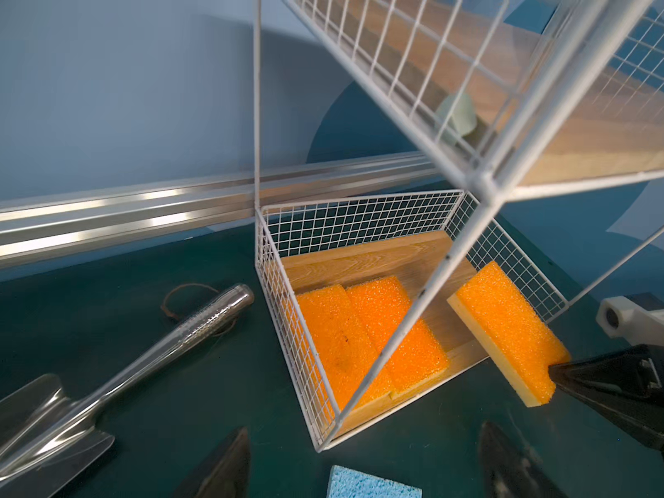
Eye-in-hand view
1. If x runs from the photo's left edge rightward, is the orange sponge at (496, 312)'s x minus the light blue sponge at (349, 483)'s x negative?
No.
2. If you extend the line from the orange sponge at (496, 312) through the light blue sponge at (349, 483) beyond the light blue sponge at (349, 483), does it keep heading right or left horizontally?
Left.
